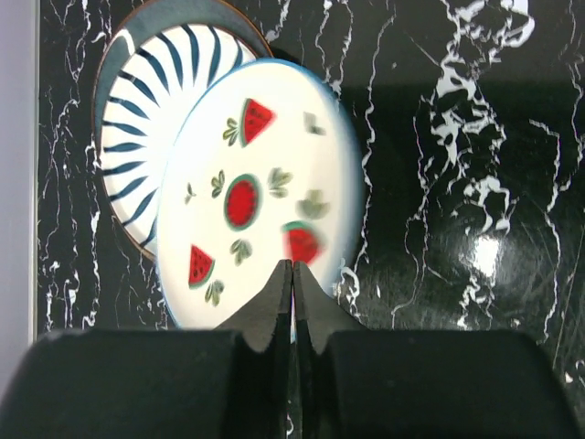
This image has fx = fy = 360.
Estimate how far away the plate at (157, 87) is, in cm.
33.4
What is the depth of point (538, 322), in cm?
25.7
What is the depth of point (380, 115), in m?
0.290
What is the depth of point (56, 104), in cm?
44.5
